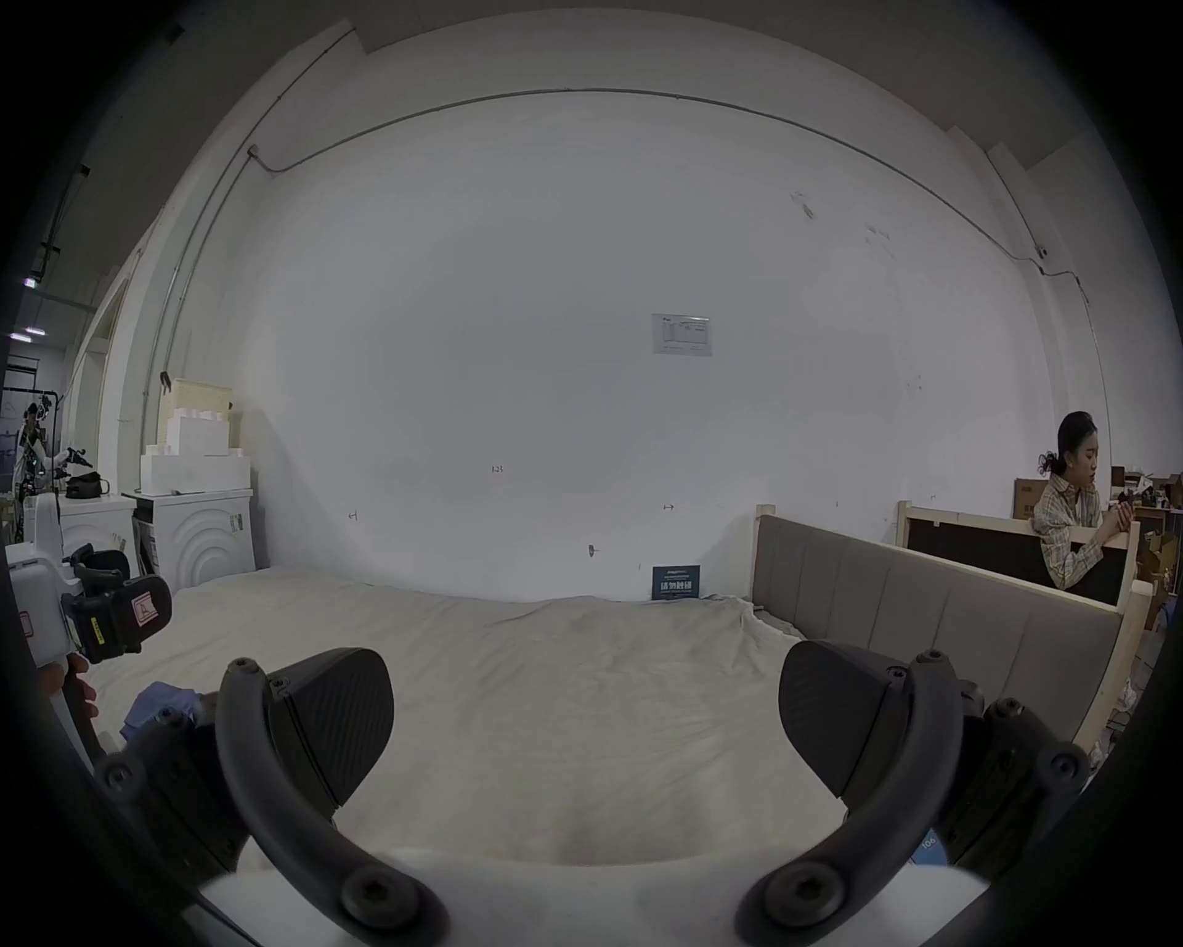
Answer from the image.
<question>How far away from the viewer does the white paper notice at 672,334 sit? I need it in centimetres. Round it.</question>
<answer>121 cm</answer>
